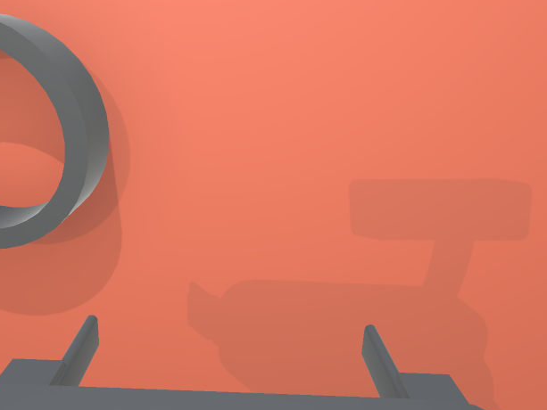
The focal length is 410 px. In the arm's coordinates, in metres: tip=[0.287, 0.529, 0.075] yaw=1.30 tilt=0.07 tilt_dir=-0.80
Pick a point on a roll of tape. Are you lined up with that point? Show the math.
Roll of tape: pixel (71, 104)
Where the gripper would land: (236, 247)
Gap right in the image ≈ -0.061 m
Gap up in the image ≈ 0.068 m
Image right, in the arm's axes = (cos(yaw), sin(yaw)) = (cos(1.30), sin(1.30)) = (0.267, 0.964)
Image up, in the arm's axes = (-sin(yaw), cos(yaw)) = (-0.964, 0.267)
Move = gap right × image right + gap up × image up = -0.061 × (0.267, 0.964) + 0.068 × (-0.964, 0.267) = (-0.082, -0.041) m
Target = tip + move = (0.287, 0.529) + (-0.082, -0.041) = (0.205, 0.488) m
Distance to move = √((-0.082)² + (-0.041)²) = 0.092 m
Lined up (within 0.02 m)? 0.092 ≥ 0.02, so no
